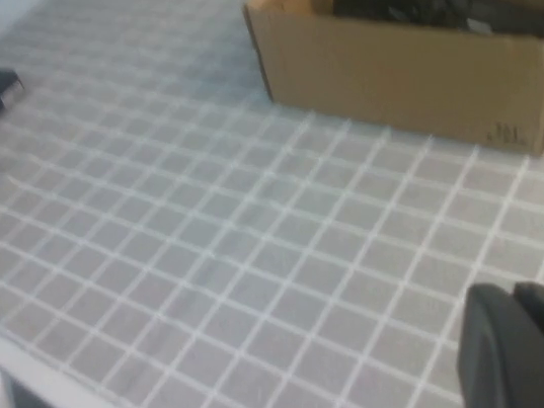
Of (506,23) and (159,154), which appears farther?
(159,154)

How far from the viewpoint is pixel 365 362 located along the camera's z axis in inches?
18.94

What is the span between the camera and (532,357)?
0.077m

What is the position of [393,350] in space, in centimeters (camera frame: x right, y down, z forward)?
(9.6, 11.6, 48.2)

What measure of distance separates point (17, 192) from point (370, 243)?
0.441 meters

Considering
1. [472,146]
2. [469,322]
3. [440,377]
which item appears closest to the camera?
[469,322]

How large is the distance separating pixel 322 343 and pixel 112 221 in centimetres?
28.8

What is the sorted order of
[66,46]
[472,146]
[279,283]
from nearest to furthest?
[279,283] < [472,146] < [66,46]

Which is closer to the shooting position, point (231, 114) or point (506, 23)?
point (506, 23)

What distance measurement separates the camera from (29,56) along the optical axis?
0.987 meters

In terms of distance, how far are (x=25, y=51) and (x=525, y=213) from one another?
816 millimetres

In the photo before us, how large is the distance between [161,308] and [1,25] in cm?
76.9

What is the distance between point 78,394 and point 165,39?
56.5 cm

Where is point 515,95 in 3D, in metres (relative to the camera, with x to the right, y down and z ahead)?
(0.215, -0.096, 0.546)

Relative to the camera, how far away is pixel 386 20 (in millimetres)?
724

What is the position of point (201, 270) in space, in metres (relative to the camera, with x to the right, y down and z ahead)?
(-0.069, 0.065, 0.588)

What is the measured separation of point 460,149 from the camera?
2.026ft

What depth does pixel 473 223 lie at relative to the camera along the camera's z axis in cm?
55.0

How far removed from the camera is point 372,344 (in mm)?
490

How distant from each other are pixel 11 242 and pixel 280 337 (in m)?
0.347

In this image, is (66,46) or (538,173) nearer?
(538,173)

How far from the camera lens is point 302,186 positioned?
63.4 centimetres

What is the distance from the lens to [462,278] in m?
0.513
